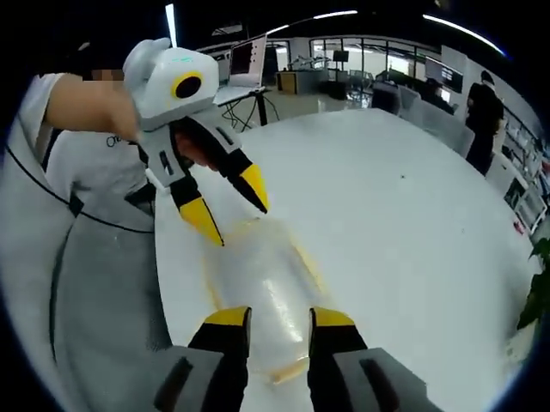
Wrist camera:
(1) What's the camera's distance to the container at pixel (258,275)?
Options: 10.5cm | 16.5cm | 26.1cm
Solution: 26.1cm
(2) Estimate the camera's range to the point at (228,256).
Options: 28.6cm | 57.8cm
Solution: 28.6cm
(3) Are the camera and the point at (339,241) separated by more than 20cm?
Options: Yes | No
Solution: Yes
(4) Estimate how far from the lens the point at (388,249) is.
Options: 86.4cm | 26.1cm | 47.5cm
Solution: 26.1cm
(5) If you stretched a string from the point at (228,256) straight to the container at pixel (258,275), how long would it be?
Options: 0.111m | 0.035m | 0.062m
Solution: 0.062m
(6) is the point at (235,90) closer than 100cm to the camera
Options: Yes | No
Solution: Yes
